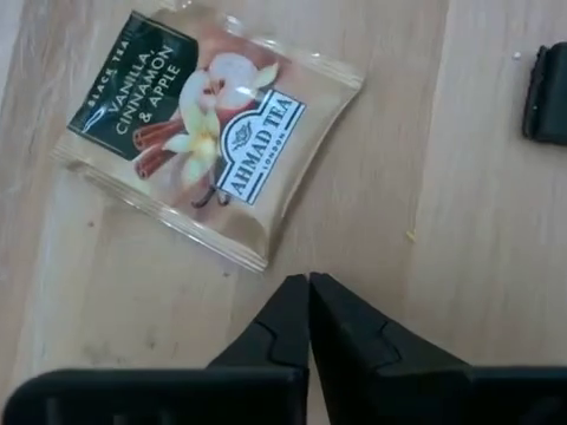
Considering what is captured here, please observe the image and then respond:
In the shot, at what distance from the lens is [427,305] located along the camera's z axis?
102 millimetres

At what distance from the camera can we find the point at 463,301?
101 mm

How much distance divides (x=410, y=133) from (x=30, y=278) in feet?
0.41

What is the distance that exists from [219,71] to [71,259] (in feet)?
0.24

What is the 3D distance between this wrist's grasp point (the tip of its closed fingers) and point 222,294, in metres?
0.02

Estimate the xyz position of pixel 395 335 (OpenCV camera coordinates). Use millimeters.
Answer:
(20, 22, 69)

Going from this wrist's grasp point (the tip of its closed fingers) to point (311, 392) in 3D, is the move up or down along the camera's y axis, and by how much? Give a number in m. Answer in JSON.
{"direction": "down", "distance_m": 0.029}

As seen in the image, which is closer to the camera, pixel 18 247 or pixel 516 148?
pixel 516 148

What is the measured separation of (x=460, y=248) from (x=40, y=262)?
126 millimetres

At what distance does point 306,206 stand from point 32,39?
107 mm

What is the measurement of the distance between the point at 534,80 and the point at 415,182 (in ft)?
0.13

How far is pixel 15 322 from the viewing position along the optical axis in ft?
0.39

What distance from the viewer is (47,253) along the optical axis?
11.9 centimetres

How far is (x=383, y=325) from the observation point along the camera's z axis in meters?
0.07

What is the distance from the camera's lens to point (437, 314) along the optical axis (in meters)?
0.10

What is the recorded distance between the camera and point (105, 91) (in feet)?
0.38

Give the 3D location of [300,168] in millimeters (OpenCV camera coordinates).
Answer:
(5, -12, 106)

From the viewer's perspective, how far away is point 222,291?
11.0 centimetres

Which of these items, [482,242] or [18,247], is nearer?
[482,242]

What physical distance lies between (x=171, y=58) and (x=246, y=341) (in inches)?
3.43

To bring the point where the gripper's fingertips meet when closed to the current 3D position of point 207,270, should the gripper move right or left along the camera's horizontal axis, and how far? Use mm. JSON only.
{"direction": "left", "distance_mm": 28}

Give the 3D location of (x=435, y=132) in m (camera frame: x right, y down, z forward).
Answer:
(0.040, -0.021, 0.103)

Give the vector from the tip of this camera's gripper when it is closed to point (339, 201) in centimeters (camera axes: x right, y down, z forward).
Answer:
(1.0, -2.3, -0.4)

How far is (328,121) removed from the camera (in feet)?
0.35
